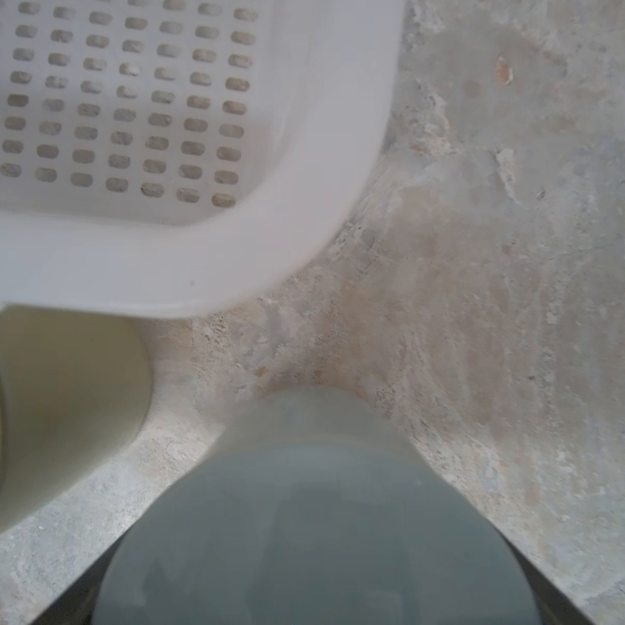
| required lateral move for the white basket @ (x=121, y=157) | left |
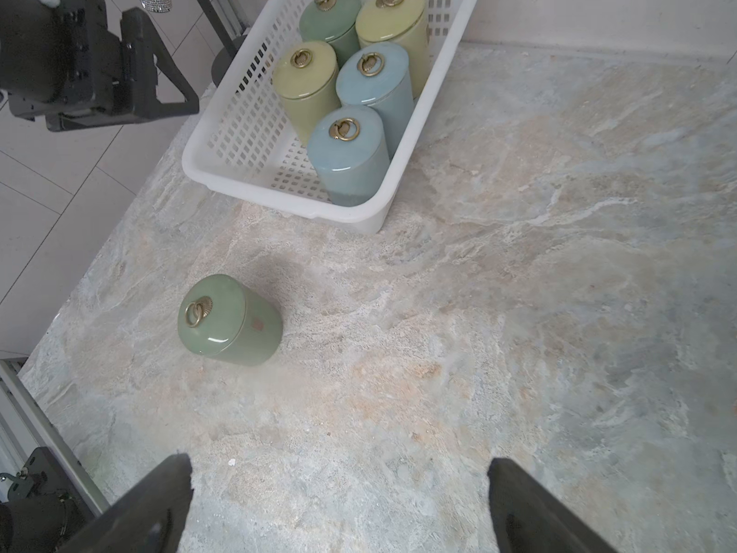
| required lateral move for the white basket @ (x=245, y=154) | left |
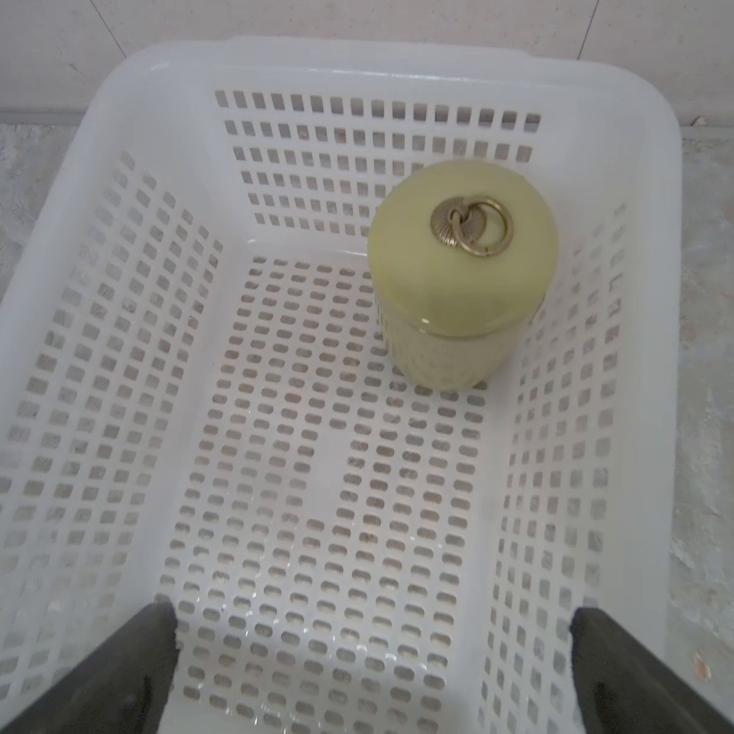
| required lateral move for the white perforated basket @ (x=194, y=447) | left |
